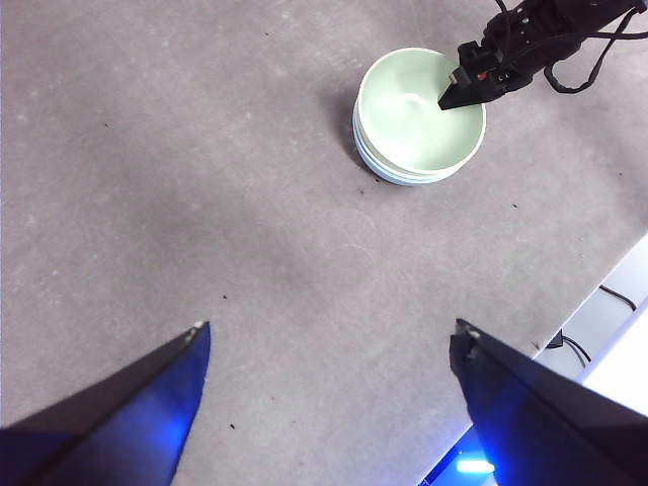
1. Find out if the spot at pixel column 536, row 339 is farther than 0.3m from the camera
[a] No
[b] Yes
b
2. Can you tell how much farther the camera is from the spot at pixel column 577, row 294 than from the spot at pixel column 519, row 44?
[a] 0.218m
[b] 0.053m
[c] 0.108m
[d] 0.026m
c
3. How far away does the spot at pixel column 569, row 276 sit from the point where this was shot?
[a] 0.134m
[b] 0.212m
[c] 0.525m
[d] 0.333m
c
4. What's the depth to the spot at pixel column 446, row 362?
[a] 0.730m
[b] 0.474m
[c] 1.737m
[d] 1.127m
b
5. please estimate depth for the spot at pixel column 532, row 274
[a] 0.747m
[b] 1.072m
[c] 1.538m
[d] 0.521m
d
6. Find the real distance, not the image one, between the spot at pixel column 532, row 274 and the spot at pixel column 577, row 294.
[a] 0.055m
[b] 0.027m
a
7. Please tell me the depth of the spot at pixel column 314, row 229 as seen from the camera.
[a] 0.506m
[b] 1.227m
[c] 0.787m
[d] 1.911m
a
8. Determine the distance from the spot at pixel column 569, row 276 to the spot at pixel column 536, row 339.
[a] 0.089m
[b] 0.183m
a
